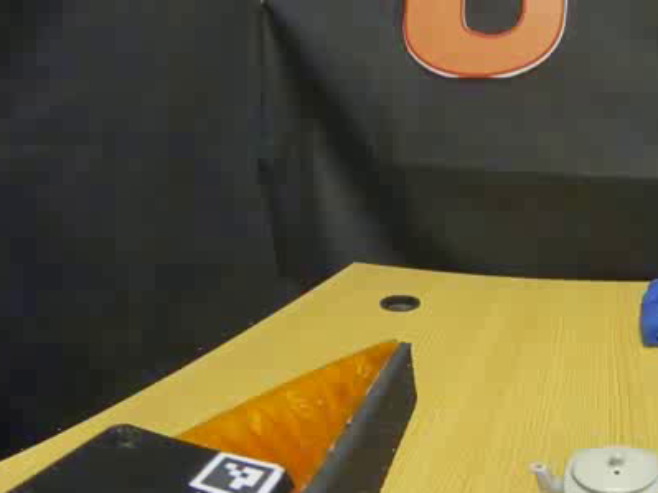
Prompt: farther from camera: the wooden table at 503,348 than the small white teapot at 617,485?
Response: yes

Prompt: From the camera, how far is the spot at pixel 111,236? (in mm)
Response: 825 mm

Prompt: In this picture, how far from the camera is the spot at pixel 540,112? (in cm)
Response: 68.3 cm

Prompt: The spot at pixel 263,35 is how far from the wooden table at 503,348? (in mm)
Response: 742 mm

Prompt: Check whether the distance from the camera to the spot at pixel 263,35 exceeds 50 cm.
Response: yes

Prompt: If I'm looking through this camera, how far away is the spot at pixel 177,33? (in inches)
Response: 32.2 in

